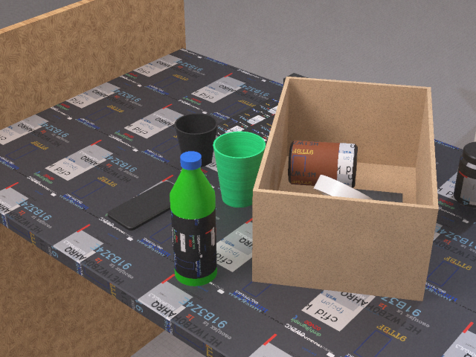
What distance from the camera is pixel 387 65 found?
3.911 m

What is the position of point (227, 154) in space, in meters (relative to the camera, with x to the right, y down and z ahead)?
(-0.018, -0.043, 1.372)

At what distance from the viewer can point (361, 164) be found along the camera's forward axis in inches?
57.88

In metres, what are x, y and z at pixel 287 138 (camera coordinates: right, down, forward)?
(0.095, -0.076, 1.476)

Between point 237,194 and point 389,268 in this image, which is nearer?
point 389,268

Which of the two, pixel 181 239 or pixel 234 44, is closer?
pixel 181 239

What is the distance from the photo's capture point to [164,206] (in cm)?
134.9

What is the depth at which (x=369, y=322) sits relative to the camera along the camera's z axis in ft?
3.666

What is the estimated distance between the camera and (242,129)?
1571mm

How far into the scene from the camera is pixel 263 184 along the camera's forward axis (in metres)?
1.166

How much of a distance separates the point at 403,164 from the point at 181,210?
1.754 feet

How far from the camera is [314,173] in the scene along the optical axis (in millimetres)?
1252

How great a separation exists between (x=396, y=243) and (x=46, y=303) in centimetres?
107.3

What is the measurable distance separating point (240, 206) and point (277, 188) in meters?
0.073

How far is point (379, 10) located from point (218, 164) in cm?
348.2

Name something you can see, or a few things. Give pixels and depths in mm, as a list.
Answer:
- phone (143, 207): 1348 mm

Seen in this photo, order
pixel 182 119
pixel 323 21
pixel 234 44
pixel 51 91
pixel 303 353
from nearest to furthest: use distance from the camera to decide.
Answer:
pixel 303 353
pixel 182 119
pixel 51 91
pixel 234 44
pixel 323 21

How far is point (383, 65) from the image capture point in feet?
12.834
